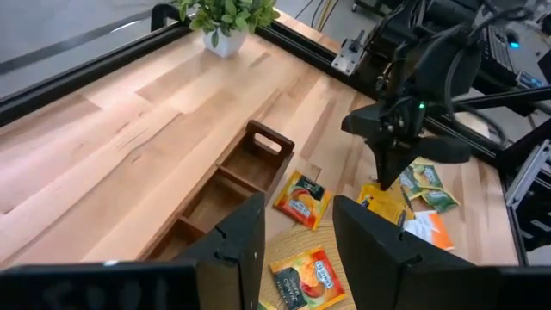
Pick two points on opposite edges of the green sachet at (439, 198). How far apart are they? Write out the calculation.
Actual span ≈ 4.2 cm
Edges: (430, 190), (449, 208)
Span in pixels = √((449 − 430)² + (208 − 190)²) = 26 px
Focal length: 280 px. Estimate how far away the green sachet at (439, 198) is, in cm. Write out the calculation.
Depth = focal length × actual span ÷ span in pixels = 280 × 4.2 ÷ 26 = 45.2 cm
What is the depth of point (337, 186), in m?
0.434
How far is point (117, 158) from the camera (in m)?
0.346
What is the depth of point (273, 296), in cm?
30.2
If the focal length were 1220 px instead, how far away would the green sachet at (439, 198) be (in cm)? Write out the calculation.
Depth = focal length × actual span ÷ span in pixels = 1220 × 4.2 ÷ 26 = 197.1 cm
